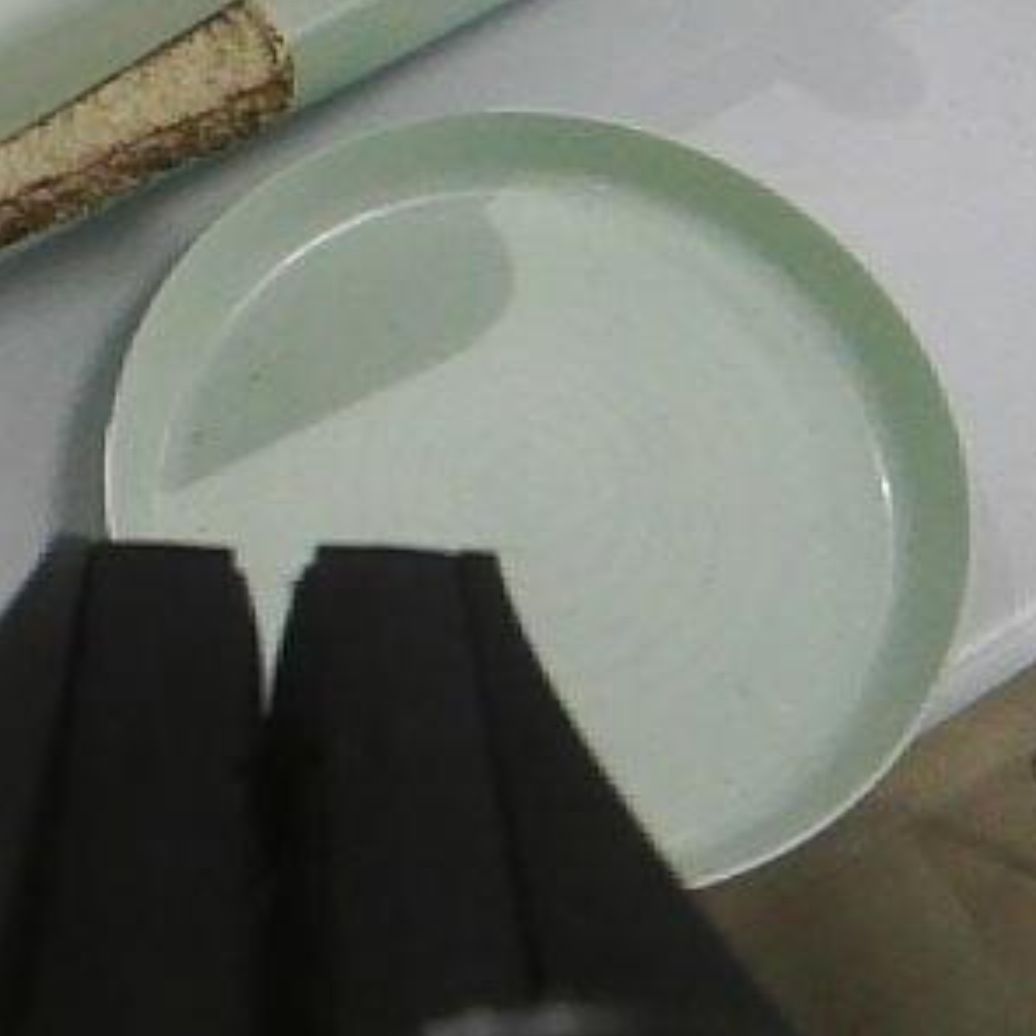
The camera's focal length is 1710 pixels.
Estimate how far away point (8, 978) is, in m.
0.073
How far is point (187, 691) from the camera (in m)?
0.098
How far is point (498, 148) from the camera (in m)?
0.417
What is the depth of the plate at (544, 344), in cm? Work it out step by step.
True size ≈ 18.1 cm
Edge pixels: (207, 234), (943, 661)
Apparent size = √((943 - 207)² + (661 - 234)²) = 851 px
Distance = focal length · true size / apparent size = 1710 · 18.1 / 851 = 36.4 cm
